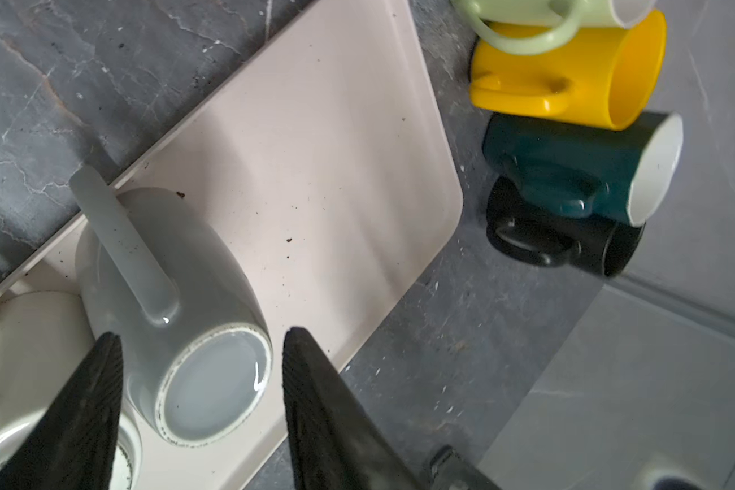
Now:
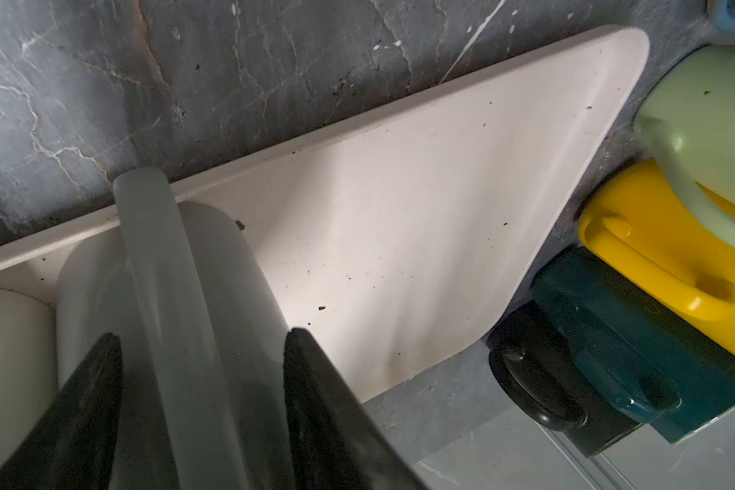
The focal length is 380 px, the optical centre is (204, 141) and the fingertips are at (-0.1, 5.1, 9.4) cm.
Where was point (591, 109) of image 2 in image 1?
[395, 15]
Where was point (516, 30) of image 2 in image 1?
out of view
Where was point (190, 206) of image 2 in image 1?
[136, 193]
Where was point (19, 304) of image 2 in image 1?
[58, 299]
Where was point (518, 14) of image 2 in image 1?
out of view
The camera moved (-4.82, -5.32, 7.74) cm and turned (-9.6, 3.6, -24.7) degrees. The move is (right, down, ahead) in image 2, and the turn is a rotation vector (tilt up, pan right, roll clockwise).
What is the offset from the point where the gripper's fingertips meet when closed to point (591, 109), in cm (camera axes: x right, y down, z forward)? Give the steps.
Match in image 1: (395, 15)
Lens distortion: small
Corrected for the turn = (395, 15) rotated by (9.6, -3.6, 24.7) degrees = (424, 38)
Disparity in x = 424 - 591 = -167 px
Pixels from centre = 424 - 204 = 220 px
Depth = (focal length * move right - pixels from centre * move ahead) / disparity = (380 * (-4.82) - 220 * 7.74) / (-167) = (-1831.6 - 1702.8) / (-167) = -3534.4 / (-167) = 21.2 cm
Right of the camera ~ 21.7 cm
Down from the camera ~ -1.6 cm
Offset = (right, down, depth) - fingertips = (21.7, -1.6, 21.2) - (-0.1, 5.1, 9.4) = (21.8, -6.7, 11.8) cm
Between the fingers? no
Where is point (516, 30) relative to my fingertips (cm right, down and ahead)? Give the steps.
Match in image 1: out of view, so can't triangulate
Estimated depth ~ 16.2 cm
Right of the camera ~ 13.3 cm
Down from the camera ~ -4.4 cm
Offset = (right, down, depth) - fingertips = (13.3, -4.4, 16.2) - (-0.1, 5.1, 9.4) = (13.4, -9.5, 6.8) cm
Between the fingers? no
